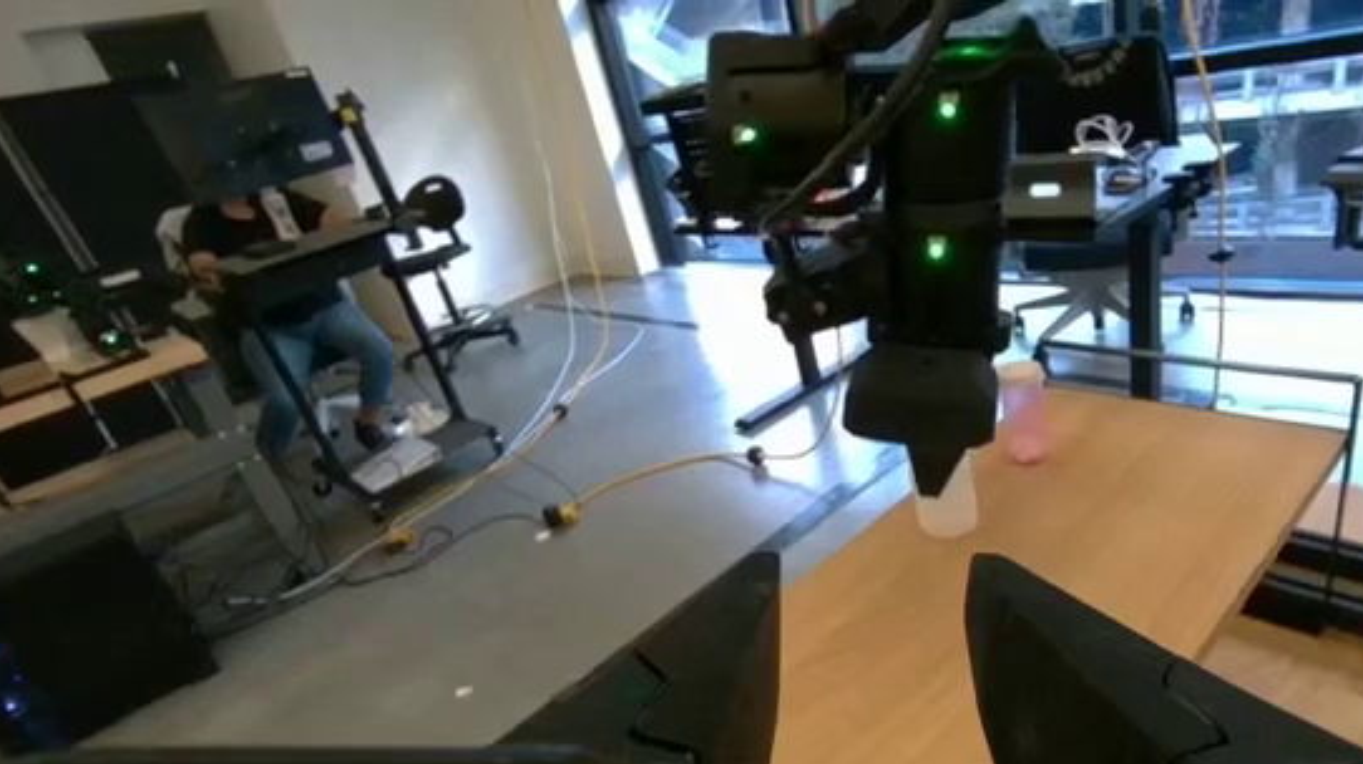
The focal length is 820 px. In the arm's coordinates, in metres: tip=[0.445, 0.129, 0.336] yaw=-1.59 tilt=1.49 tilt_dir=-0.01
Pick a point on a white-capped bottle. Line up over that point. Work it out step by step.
White-capped bottle: pixel (946, 511)
Going straight down, the gripper lands: below the image
Offset right in the image ≈ 0.048 m
Offset up in the image ≈ 0.314 m
Image right, in the arm's axes = (cos(yaw), sin(yaw)) = (cos(-1.59), sin(-1.59)) = (-0.019, -1.000)
Image up, in the arm's axes = (-sin(yaw), cos(yaw)) = (1.000, -0.019)
Move = offset right * image right + offset up * image up = 0.048 * (-0.019, -1.000) + 0.314 * (1.000, -0.019) = (0.313, -0.054) m
New position = tip + move = (0.445, 0.129) + (0.313, -0.054) = (0.758, 0.075) m
Length of the move = sqrt(0.313^2 + (-0.054)^2) = 0.318 m
Lined up to begin with (within 0.02 m)? 0.318 >= 0.02, so no
